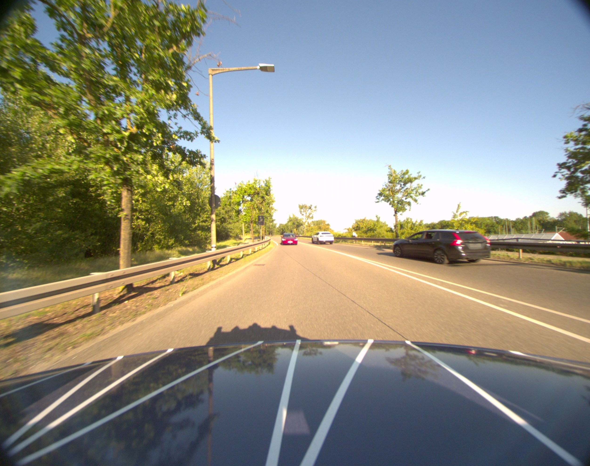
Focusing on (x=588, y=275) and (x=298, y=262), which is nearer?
(x=588, y=275)

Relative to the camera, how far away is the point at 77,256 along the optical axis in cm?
920

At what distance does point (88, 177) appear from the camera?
433 centimetres

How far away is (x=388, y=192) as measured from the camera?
58.0 ft

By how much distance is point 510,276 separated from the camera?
6952 millimetres

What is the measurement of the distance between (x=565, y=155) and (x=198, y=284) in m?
14.0

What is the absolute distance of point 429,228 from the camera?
27.2 m

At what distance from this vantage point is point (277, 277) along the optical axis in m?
7.74

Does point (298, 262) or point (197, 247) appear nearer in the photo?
point (298, 262)

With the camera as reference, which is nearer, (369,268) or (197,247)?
(369,268)

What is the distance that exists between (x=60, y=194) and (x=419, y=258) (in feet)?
46.5

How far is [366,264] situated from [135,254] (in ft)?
43.9

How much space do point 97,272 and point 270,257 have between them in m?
8.16

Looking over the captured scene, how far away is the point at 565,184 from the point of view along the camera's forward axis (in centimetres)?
832

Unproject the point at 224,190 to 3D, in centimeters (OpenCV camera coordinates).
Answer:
(-541, -329, 1662)

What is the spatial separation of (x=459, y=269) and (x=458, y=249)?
1.06 metres

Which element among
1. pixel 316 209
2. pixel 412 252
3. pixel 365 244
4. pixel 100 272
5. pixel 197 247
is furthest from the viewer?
pixel 316 209

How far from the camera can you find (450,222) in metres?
16.2

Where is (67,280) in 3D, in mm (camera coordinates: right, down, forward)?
(-7189, 1513, 6900)

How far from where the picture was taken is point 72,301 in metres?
3.20

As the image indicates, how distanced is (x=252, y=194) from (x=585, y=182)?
16.5 m

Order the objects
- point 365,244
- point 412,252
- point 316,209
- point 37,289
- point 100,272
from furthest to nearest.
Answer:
1. point 316,209
2. point 365,244
3. point 412,252
4. point 100,272
5. point 37,289

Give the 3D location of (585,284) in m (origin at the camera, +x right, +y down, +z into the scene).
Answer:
(7.99, 1.40, 5.68)
